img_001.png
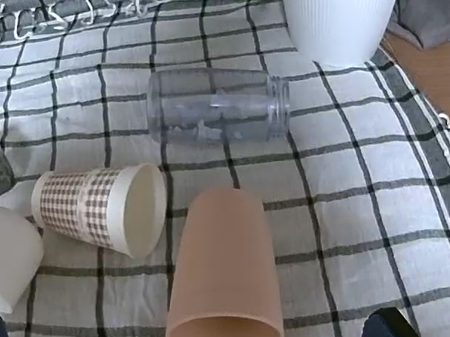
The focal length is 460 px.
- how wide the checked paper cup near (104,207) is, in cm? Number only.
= 5.8
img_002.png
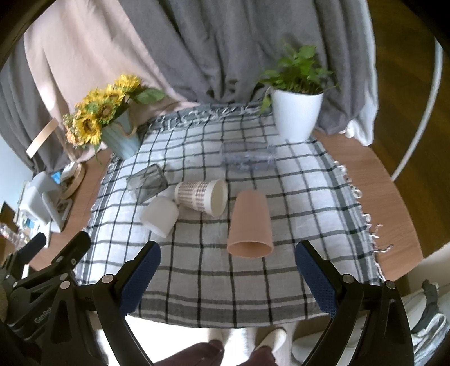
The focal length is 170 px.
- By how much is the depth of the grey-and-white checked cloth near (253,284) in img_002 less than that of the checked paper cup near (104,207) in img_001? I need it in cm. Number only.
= 6.1
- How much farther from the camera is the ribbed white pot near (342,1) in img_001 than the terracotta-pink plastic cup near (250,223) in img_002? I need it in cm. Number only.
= 14.7
